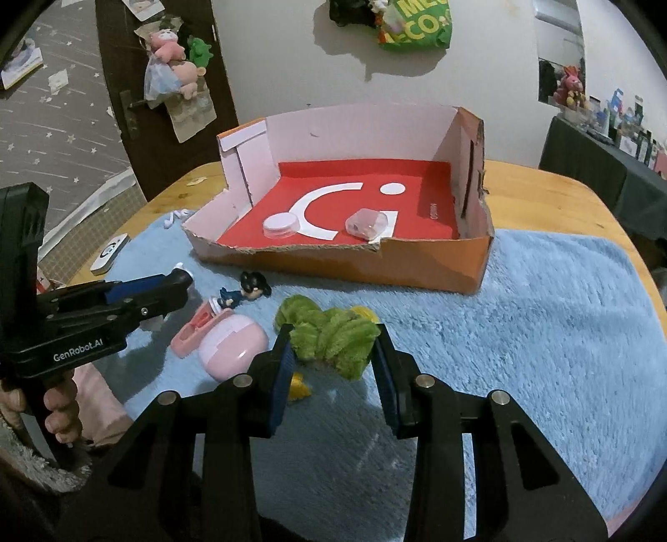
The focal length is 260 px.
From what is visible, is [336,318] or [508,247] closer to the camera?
[336,318]

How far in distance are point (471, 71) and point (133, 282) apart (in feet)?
4.564

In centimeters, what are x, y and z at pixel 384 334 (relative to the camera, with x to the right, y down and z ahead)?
(2.3, 2.9, 10.5)

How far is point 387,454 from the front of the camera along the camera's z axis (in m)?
0.110

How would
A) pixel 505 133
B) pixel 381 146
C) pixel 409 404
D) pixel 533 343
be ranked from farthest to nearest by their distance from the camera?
1. pixel 505 133
2. pixel 381 146
3. pixel 533 343
4. pixel 409 404

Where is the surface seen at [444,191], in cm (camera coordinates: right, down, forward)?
(14.2, -9.3, 29.1)

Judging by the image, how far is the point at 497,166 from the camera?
36.5 centimetres

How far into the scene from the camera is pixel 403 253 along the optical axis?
16.0cm

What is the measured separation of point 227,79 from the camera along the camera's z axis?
1234mm

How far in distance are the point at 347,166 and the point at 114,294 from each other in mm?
326

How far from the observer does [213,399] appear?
65mm

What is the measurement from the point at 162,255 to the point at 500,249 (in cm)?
40.1

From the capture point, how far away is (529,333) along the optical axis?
0.140 m

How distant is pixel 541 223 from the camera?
23.8cm

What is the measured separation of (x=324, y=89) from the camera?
1.153 metres

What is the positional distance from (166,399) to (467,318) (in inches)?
7.14

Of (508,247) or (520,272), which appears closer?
(520,272)

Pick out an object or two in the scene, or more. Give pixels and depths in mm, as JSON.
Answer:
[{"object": "pink oval case", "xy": [231, 350], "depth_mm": 152}, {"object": "pink open case", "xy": [196, 331], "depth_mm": 183}, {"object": "green knitted toy", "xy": [334, 339], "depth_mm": 103}, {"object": "dark-haired figurine", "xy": [245, 292], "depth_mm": 206}]
